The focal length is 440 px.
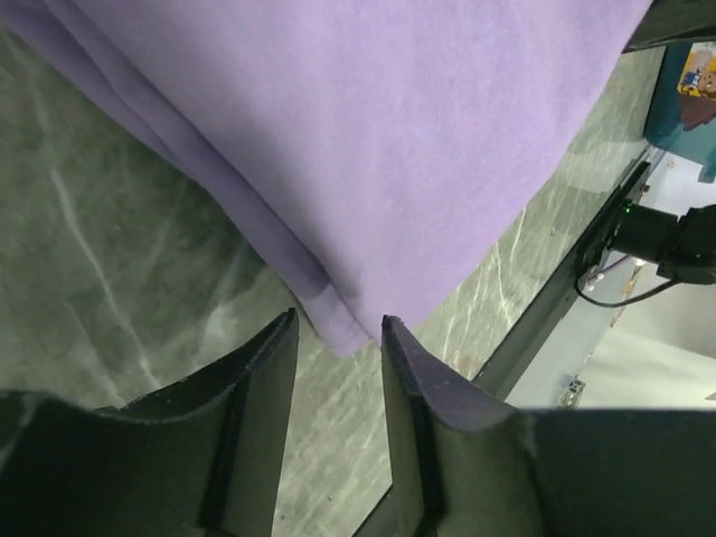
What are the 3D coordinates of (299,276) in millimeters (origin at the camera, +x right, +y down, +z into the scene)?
(-20, 2, 153)

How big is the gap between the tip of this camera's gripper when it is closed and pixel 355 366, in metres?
0.098

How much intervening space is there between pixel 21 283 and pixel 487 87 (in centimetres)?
16.4

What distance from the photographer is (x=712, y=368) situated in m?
1.077

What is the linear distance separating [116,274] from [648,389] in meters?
1.471

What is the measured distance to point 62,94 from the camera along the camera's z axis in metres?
0.099

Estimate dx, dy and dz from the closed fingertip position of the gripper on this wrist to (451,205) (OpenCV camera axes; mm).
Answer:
(46, -45, 35)

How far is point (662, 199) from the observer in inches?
30.68

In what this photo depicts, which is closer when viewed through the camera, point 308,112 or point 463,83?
point 308,112

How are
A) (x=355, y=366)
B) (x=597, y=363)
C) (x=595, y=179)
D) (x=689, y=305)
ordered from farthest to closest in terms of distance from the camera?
(x=597, y=363) → (x=689, y=305) → (x=595, y=179) → (x=355, y=366)

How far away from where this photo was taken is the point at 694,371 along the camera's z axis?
1.114 meters

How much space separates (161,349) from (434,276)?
11.8 cm

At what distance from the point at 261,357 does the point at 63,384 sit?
0.068 m

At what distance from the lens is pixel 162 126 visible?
0.107 meters

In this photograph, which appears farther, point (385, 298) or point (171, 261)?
point (385, 298)

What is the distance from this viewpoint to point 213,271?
14.8cm

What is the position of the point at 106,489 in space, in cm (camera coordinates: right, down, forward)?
(-2.3, 2.0, 4.0)

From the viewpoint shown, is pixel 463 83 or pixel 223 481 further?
pixel 463 83

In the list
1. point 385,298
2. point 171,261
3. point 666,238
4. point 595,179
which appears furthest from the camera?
point 666,238

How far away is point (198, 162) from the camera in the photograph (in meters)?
0.117

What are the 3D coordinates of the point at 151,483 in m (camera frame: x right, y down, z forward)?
(-0.022, 0.023, 0.047)

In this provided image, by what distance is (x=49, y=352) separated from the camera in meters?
0.119

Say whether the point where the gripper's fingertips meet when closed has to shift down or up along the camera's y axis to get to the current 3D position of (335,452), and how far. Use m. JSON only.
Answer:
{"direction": "down", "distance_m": 0.092}

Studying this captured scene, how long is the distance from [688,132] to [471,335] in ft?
1.226

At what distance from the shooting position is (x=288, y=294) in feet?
0.588

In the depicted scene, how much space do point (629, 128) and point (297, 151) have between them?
47.7 centimetres

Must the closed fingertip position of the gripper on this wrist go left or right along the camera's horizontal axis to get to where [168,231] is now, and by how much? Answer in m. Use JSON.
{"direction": "left", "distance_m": 0.050}
